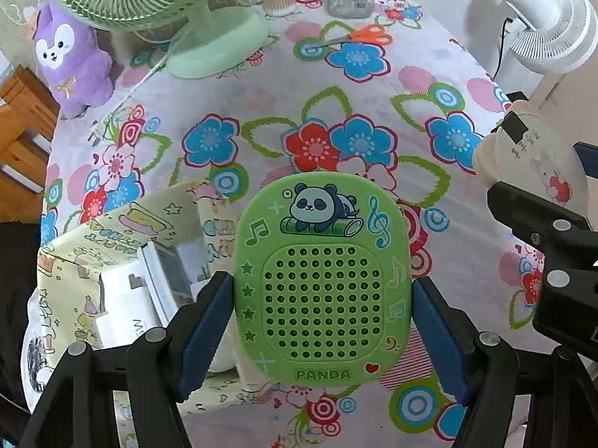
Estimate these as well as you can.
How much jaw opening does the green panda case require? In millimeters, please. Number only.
73
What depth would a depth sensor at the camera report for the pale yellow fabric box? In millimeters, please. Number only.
228
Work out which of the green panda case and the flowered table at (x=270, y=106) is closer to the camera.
green panda case
